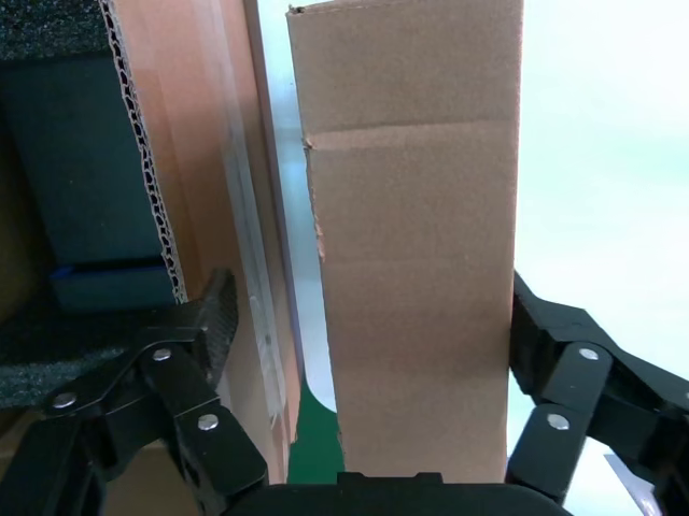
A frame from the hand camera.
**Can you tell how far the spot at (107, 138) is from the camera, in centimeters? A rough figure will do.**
approx. 40 centimeters

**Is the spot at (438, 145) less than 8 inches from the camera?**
yes

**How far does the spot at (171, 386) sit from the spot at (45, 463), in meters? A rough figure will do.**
approx. 0.03 meters

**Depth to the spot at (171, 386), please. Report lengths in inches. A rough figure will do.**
approx. 4 inches

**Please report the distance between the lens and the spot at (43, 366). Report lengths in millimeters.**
approx. 374 millimeters

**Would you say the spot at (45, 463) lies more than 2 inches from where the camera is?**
yes

